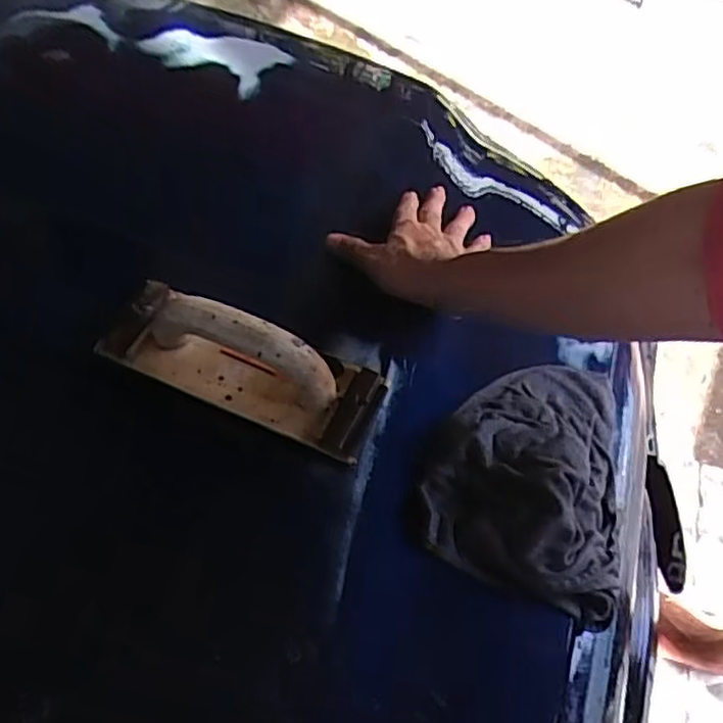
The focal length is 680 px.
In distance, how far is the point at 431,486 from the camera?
0.524 meters

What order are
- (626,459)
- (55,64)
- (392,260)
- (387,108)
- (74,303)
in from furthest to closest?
(74,303) > (387,108) > (55,64) > (626,459) > (392,260)

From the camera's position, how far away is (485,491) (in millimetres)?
512

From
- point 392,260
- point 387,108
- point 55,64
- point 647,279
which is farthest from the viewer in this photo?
point 387,108

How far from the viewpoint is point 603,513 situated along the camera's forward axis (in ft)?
1.812

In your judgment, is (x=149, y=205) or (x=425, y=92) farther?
(x=149, y=205)

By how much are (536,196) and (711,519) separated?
2.522 ft

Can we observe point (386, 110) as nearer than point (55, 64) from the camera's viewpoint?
No

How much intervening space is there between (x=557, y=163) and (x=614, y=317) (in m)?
2.468

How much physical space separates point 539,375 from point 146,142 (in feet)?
2.459

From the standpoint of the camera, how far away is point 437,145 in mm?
1060

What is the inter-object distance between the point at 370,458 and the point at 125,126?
755 millimetres

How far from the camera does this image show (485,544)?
49.7 centimetres

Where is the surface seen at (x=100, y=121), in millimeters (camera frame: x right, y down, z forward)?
(-396, -365, 1026)

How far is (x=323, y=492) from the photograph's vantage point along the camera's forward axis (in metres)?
0.504

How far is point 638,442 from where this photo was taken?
0.695 meters

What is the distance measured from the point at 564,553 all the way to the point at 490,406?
0.429 feet

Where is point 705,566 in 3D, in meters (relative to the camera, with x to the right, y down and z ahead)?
(0.644, 0.384, 1.267)

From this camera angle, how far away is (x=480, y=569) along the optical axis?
1.615 ft

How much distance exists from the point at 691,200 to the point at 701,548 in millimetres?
1105

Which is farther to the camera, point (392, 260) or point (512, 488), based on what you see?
point (392, 260)

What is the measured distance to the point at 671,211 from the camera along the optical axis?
386 mm

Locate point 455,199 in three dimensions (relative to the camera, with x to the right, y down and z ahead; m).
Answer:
(0.142, -0.244, 1.018)
